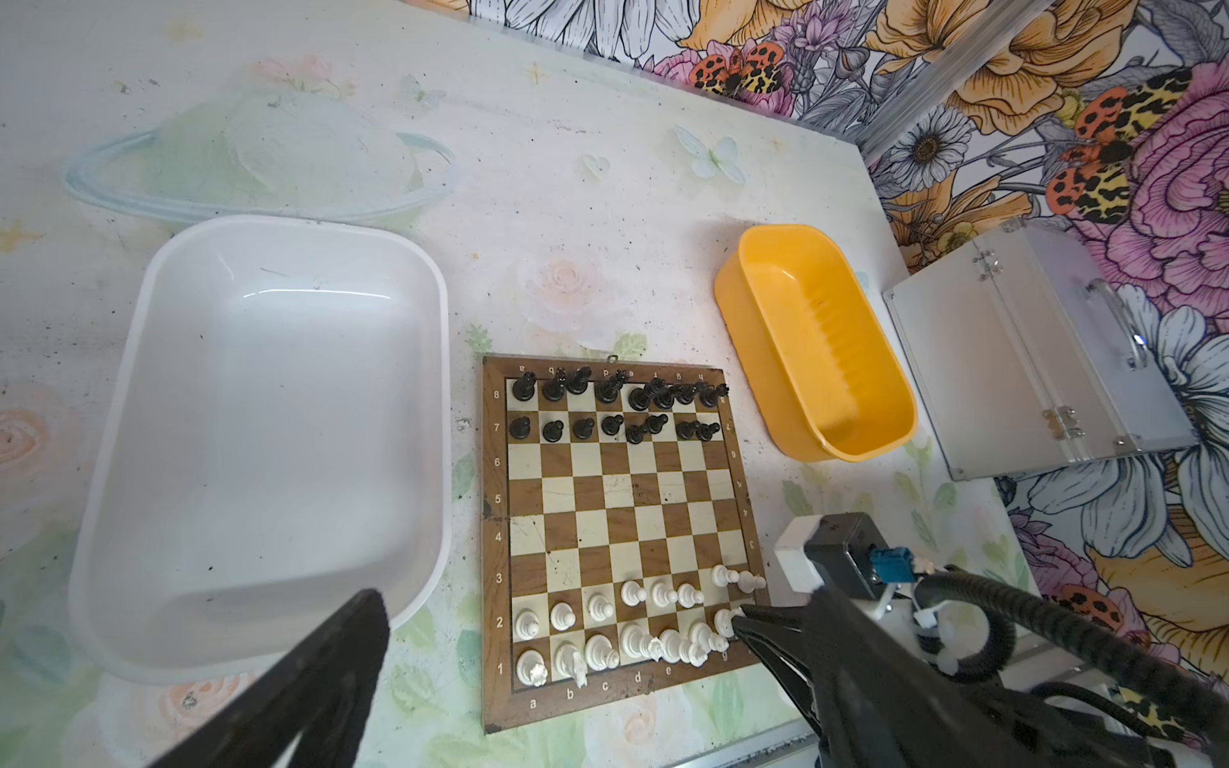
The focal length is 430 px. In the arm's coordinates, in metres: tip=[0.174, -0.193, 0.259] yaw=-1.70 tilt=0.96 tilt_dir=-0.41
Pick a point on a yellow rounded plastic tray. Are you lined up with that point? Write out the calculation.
Yellow rounded plastic tray: pixel (738, 319)
Going straight down, the gripper lands at: (464, 599)
Gap right in the image ≈ 0.246 m
Gap up in the image ≈ 0.248 m
Image right, in the arm's axes = (cos(yaw), sin(yaw)) = (cos(-1.70), sin(-1.70)) = (-0.129, -0.992)
Image up, in the arm's axes = (-sin(yaw), cos(yaw)) = (0.992, -0.129)
Move = gap right × image right + gap up × image up = 0.246 × (-0.129, -0.992) + 0.248 × (0.992, -0.129) = (0.214, -0.276) m
Target = tip + move = (0.174, -0.193) + (0.214, -0.276) = (0.388, -0.469) m
Length of the move = √(0.214² + (-0.276)²) = 0.349 m
Lined up (within 0.02 m)? 0.349 ≥ 0.02, so no
